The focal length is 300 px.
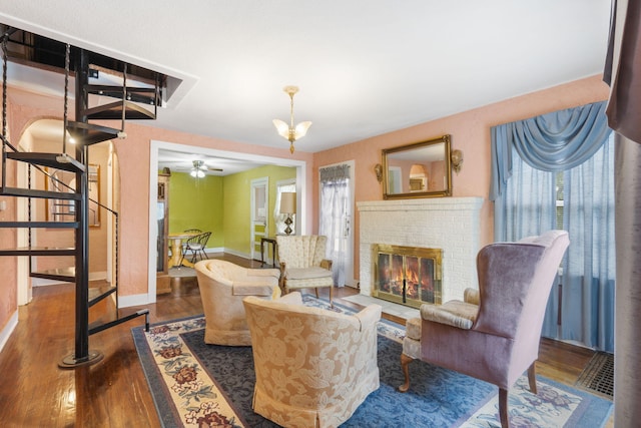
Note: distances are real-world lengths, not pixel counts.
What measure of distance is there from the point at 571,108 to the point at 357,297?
3349 mm

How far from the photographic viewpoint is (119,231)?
4117mm

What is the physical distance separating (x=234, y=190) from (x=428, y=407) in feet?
26.3

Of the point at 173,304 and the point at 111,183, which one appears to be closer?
the point at 173,304

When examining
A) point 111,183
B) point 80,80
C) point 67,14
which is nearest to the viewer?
point 67,14

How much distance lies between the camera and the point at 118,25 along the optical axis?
2.05 m

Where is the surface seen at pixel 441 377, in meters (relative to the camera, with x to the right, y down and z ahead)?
(0.93, 1.25, 2.34)

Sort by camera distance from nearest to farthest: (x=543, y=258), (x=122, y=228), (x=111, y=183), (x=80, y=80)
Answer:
(x=543, y=258), (x=80, y=80), (x=122, y=228), (x=111, y=183)

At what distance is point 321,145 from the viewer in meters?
5.45

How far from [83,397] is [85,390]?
0.09m

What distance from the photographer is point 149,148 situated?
4293mm

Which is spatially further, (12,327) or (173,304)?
(173,304)

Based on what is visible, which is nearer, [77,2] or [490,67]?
[77,2]

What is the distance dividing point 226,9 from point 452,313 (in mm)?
2382

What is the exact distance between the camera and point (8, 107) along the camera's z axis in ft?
10.3

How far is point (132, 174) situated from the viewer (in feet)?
13.6

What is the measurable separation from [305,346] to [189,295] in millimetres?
3606

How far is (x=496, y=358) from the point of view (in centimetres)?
177

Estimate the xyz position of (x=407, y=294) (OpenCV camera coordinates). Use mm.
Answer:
(1196, 1106, 4203)

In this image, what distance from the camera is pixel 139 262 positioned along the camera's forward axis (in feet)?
13.8

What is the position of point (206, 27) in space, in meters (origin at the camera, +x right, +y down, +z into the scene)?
(-0.77, -1.26, 2.05)

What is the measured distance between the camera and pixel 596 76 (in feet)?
8.88

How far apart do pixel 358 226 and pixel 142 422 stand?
388cm
